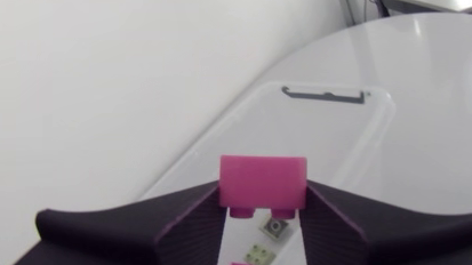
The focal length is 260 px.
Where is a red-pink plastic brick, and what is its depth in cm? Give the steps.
Pixel: (263, 181)
Edge pixels: (262, 206), (263, 156)
Size in pixels = sqrt((263 - 262)^2 + (206 - 156)^2) = 50 px
Real size: about 1.8 cm
Depth = focal length * real size / size in pixels = 260 * 1.8 / 50 = 9.4 cm
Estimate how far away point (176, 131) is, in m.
0.658
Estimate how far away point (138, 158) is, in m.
0.579
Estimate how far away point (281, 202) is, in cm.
8.7
